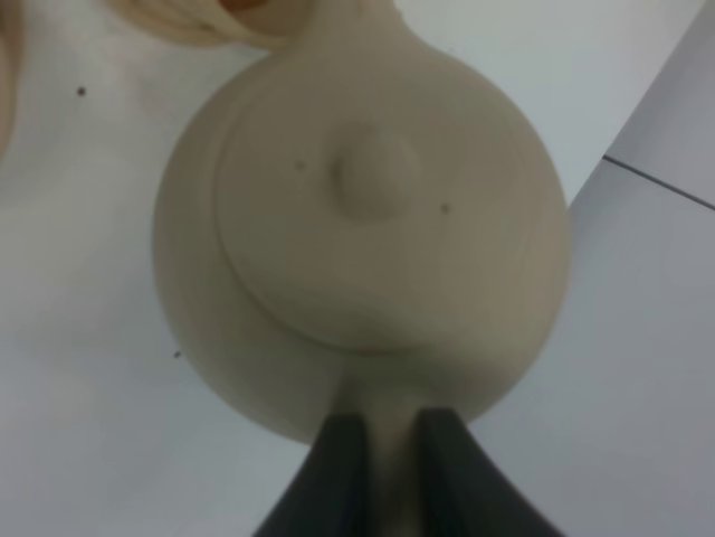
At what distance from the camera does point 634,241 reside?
1.466ft

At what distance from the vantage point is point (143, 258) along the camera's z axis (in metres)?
0.24

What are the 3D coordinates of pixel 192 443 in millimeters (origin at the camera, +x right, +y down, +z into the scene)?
(-76, 79, 309)

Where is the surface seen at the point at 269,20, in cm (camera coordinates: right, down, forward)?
(-2.7, -7.3, 20.2)

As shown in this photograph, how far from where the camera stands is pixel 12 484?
0.833 ft

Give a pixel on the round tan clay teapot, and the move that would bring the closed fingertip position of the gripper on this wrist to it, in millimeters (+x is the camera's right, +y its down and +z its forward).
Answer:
[358, 212], offset (-3, -43, 35)

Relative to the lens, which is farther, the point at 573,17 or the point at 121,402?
the point at 573,17

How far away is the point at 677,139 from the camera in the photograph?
44.8 centimetres

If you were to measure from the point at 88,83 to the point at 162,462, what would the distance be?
0.17 m

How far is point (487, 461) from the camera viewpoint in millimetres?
97

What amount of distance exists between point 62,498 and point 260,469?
0.352 feet

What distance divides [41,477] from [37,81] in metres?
0.15

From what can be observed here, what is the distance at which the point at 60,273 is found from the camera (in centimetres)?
22.3

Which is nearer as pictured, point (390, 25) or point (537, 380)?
point (390, 25)

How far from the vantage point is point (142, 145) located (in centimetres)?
21.9

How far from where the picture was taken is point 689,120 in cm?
44.8

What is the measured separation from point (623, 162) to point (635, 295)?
0.09m
